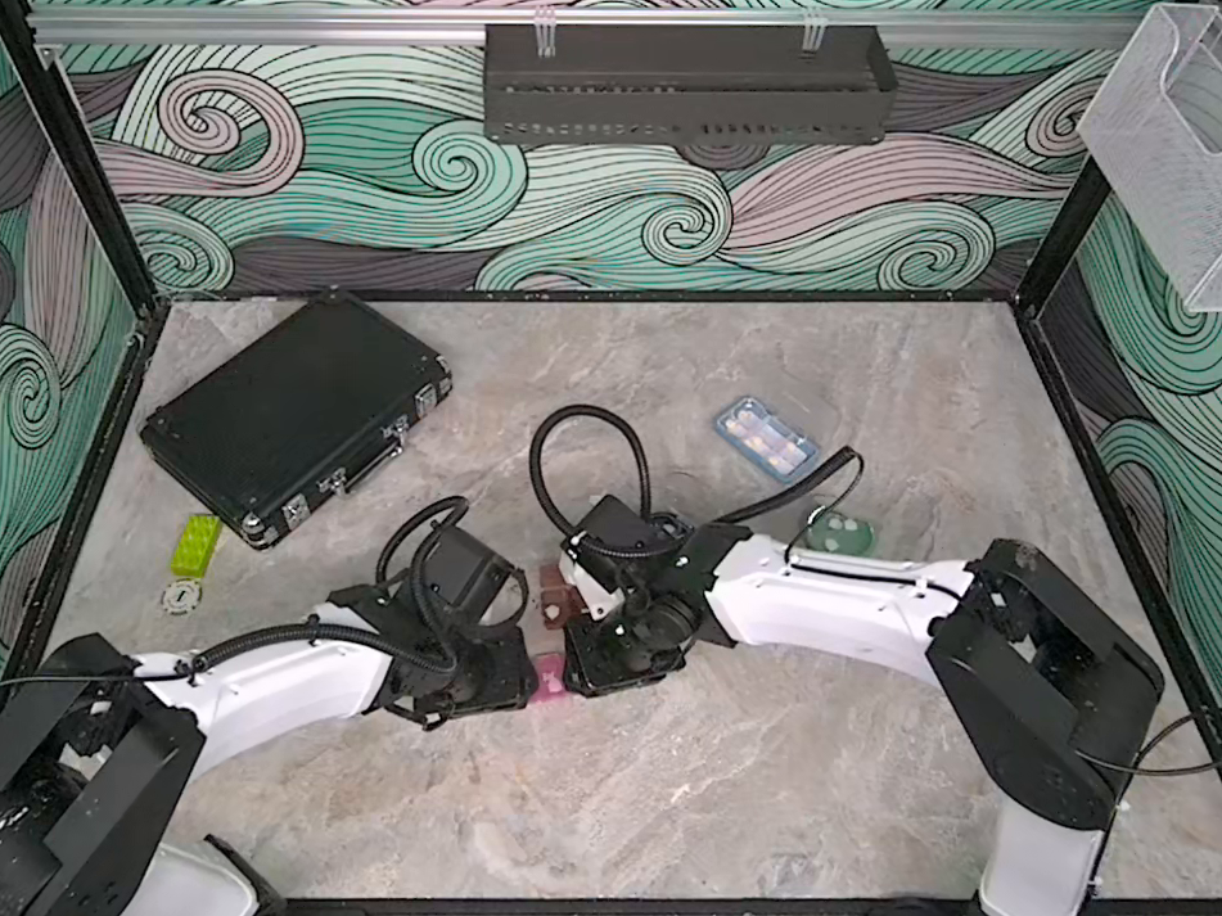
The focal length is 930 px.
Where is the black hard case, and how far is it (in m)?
(270, 434), 1.048 m
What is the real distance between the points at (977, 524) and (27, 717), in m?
0.917
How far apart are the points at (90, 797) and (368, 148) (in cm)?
83.1
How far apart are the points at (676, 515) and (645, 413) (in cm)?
15.5
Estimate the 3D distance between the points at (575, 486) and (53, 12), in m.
0.741
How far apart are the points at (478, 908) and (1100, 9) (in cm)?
106.2
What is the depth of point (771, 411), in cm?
109.9
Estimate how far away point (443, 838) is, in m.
0.815
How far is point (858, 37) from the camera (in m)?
0.959
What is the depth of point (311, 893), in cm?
78.6
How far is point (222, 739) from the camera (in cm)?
50.2
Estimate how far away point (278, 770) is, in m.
0.851
